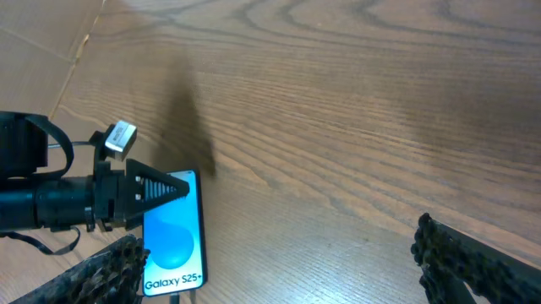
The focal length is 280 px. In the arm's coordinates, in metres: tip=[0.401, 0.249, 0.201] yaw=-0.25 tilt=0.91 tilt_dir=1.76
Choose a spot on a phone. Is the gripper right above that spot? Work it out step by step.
Phone: pixel (173, 233)
Going straight down, the gripper lands at: (369, 254)
Offset right in the image ≈ -0.232 m
Offset up in the image ≈ 0.023 m
Image right, in the arm's axes = (cos(yaw), sin(yaw)) = (cos(-0.25), sin(-0.25)) = (0.969, -0.247)
Image up, in the arm's axes = (-sin(yaw), cos(yaw)) = (0.247, 0.969)
Move = offset right * image right + offset up * image up = -0.232 * (0.969, -0.247) + 0.023 * (0.247, 0.969) = (-0.219, 0.080) m
Goal = tip + move = (0.401, 0.249) + (-0.219, 0.080) = (0.182, 0.329) m
Distance to move = sqrt((-0.219)^2 + 0.080^2) = 0.233 m
Lined up (within 0.02 m)? 0.233 >= 0.02, so no
